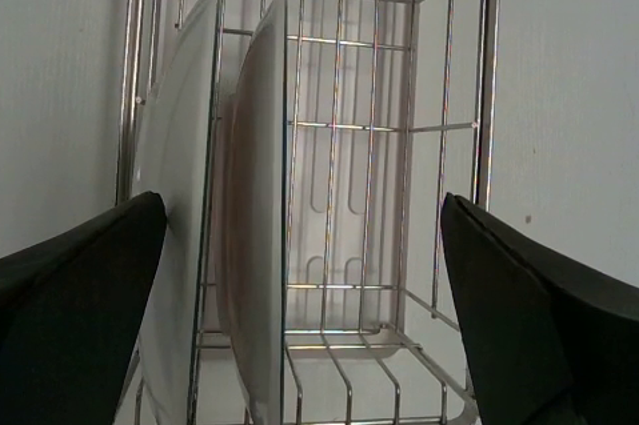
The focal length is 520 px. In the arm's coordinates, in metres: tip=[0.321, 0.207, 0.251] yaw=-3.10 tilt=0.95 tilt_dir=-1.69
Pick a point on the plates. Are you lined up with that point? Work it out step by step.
Plates: at (256, 208)
Going straight down, the gripper lands at: (245, 186)
Error right in the picture ≈ -0.012 m (measured parallel to the ground, though from here the point appears right of the landing spot)
Error up in the picture ≈ -0.001 m
Picture right, in the arm's axes = (cos(yaw), sin(yaw)) = (cos(-3.10), sin(-3.10)) = (-0.999, -0.042)
Picture up, in the arm's axes = (-sin(yaw), cos(yaw)) = (0.042, -0.999)
Move = error right · picture right + error up · picture up = -0.012 · (-0.999, -0.042) + (-0.001) · (0.042, -0.999) = (0.012, 0.002) m
Target = tip + move = (0.321, 0.207) + (0.012, 0.002) = (0.333, 0.209) m
Distance to move = √(0.012² + 0.002²) = 0.012 m
Lined up (within 0.02 m)? 0.012 < 0.02, so yes
